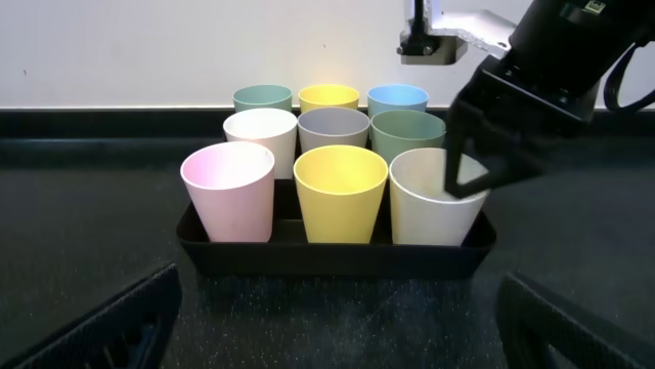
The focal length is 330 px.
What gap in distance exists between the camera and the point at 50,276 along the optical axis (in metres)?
0.29

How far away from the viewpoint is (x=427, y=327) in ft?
0.81

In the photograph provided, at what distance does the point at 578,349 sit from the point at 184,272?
29.1 cm

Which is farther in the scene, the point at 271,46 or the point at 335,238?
the point at 271,46

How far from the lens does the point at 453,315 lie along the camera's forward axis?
0.26 m

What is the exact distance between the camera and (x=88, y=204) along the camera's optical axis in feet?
1.26

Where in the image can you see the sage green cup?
(408, 134)

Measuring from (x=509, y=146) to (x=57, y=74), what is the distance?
59.7 cm

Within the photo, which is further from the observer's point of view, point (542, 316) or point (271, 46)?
point (271, 46)

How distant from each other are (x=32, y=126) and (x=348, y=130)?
50.3 cm

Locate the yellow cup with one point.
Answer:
[340,190]

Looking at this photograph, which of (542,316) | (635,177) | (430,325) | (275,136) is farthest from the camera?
(635,177)

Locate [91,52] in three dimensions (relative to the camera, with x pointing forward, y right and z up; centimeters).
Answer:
(47.1, -32.8, 19.0)

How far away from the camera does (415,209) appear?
26.7 cm

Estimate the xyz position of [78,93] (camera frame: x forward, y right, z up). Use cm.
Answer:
(50.3, -37.0, 14.0)

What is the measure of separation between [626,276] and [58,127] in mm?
738

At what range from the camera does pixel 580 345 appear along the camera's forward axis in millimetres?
65

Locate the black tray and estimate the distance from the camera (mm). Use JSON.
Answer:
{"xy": [338, 259], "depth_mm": 276}

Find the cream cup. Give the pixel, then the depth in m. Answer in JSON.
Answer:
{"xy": [430, 216], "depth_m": 0.259}

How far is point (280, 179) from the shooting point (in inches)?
13.51

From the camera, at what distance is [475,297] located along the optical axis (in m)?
0.27
